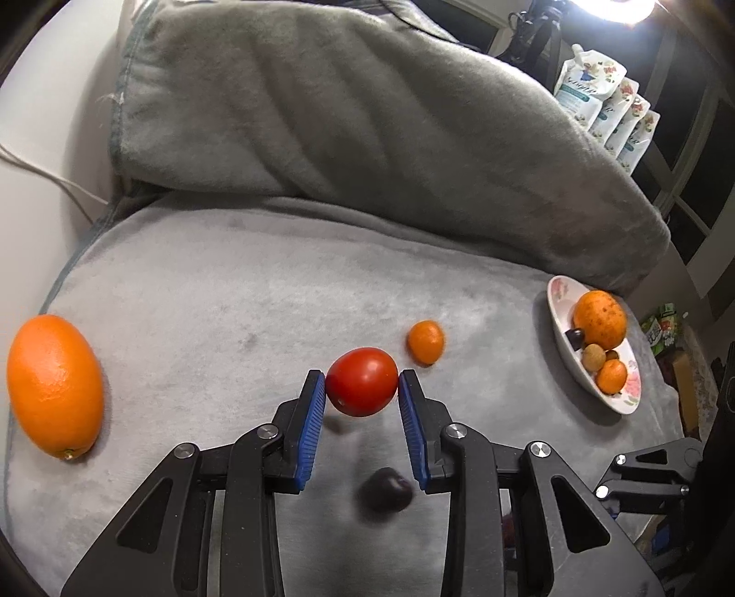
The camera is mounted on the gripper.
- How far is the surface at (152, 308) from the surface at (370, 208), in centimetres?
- 21 cm
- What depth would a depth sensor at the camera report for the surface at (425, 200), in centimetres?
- 24 cm
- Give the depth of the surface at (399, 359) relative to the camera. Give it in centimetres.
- 18 cm
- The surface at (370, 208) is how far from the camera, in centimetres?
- 26 cm
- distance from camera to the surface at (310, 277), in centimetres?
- 20 cm
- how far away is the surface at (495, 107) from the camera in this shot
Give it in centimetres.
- 17 cm
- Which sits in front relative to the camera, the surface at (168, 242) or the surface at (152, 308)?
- The surface at (152, 308)
